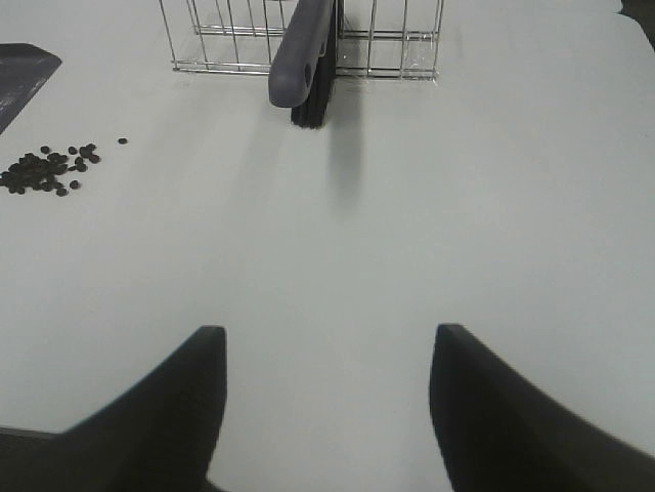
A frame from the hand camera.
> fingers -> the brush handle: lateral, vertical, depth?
left: 0.010 m / up: 0.069 m / forward: 0.297 m
